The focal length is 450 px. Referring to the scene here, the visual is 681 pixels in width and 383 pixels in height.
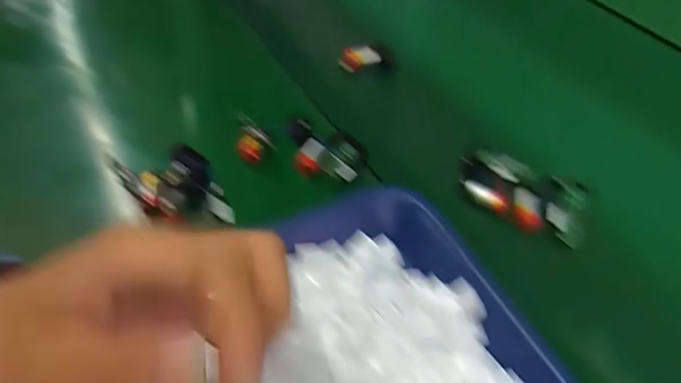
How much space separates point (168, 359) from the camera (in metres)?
0.156

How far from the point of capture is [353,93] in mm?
1231

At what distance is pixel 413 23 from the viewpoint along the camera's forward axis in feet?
3.332

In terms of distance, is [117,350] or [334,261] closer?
[117,350]

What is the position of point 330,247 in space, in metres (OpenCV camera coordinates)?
(-0.007, 0.040, 0.322)

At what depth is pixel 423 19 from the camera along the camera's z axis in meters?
1.040

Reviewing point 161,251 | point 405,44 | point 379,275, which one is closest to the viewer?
point 161,251

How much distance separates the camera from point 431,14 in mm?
1004

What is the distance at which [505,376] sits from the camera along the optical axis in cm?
27.0

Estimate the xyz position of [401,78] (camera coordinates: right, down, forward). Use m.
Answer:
(0.158, -0.294, 1.178)

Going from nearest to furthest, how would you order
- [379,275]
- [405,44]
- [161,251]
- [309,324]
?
[161,251], [309,324], [379,275], [405,44]

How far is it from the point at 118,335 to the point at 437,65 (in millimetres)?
1154

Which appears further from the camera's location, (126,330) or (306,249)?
(306,249)

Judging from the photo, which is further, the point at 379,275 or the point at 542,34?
the point at 542,34

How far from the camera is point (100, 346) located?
0.154 metres

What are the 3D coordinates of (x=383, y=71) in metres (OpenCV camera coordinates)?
(0.111, -0.308, 1.163)

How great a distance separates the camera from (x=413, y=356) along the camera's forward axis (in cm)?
27.3

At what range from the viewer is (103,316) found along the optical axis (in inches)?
6.13

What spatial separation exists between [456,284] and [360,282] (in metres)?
0.064

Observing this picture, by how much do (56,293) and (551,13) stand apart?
3.686ft

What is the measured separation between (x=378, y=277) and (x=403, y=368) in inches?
2.56

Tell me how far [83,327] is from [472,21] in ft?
3.536

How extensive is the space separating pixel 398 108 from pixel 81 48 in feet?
3.413
